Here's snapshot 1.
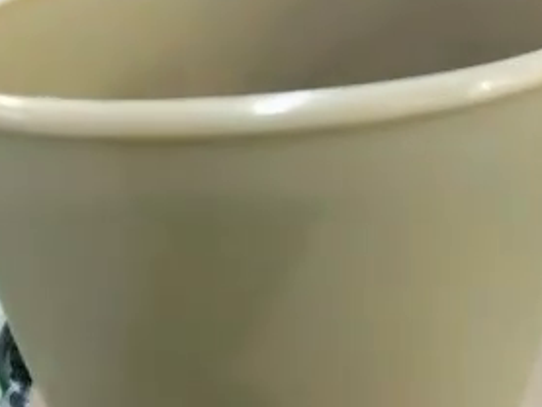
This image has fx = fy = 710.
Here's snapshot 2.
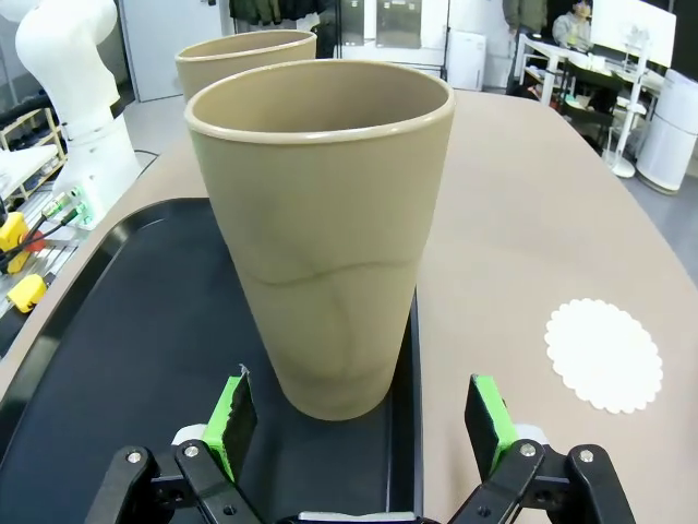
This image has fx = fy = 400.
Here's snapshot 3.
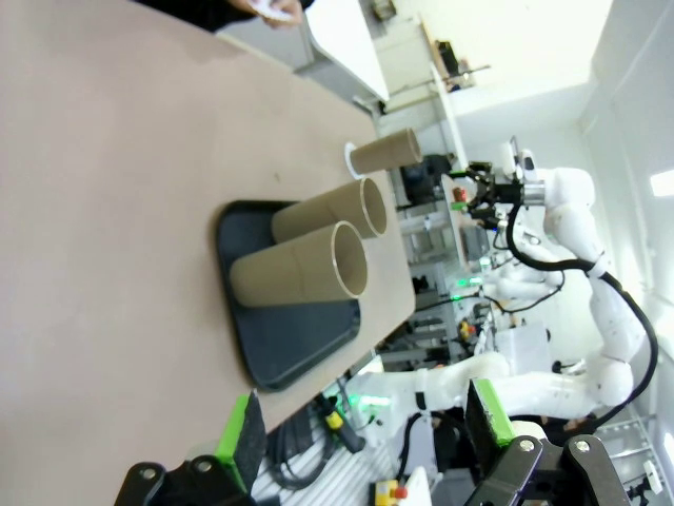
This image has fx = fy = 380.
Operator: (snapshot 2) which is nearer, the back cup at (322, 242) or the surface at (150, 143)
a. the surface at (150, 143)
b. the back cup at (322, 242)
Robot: b
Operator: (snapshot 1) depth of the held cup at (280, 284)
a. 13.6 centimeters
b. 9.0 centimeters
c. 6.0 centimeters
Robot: c
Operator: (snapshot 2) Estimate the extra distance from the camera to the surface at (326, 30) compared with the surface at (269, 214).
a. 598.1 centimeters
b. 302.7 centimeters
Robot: b
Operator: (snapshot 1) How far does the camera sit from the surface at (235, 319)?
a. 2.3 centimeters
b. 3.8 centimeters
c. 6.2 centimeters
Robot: c
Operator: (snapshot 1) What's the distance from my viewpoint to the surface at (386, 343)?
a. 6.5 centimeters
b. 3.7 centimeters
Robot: a
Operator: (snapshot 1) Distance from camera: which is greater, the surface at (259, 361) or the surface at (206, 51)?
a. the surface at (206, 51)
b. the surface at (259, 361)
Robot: a
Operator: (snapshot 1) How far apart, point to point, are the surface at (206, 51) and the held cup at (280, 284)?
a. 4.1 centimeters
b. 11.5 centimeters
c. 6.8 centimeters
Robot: c
